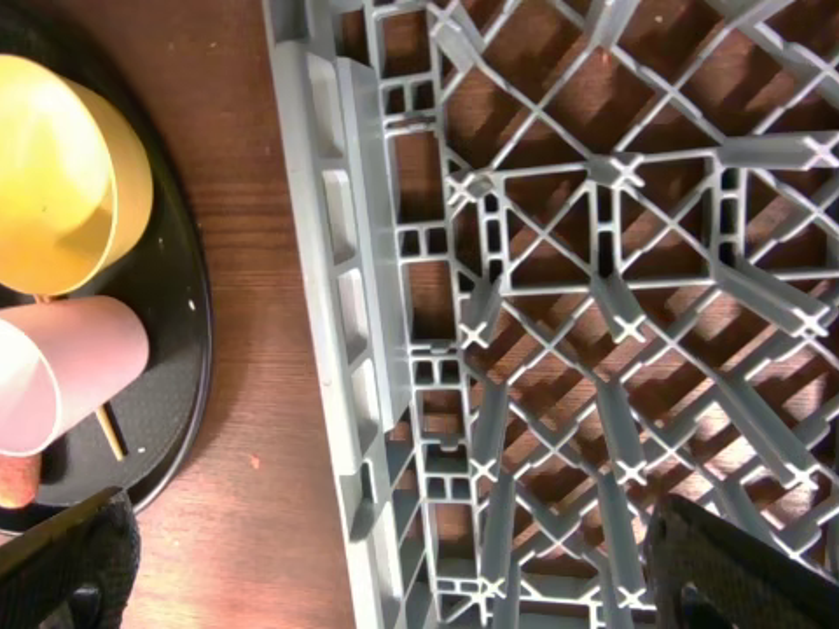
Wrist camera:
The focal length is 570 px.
**Question:** On which side of the gripper does the yellow bowl near (41,168) appear in the picture, right or left?
**Answer:** left

**Question:** Determine whether a 600 millimeters forward translation of the gripper leaves the fingertips short of the point level with the yellow bowl near (41,168).
**Answer:** no

